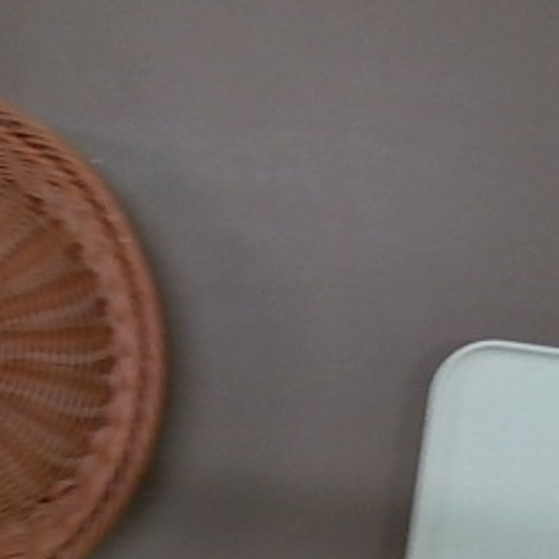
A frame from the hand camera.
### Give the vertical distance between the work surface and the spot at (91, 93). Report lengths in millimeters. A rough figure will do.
0 mm

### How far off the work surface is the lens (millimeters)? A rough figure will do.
504 mm

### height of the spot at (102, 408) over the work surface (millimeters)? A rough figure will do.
16 mm

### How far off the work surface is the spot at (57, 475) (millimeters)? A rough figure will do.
15 mm

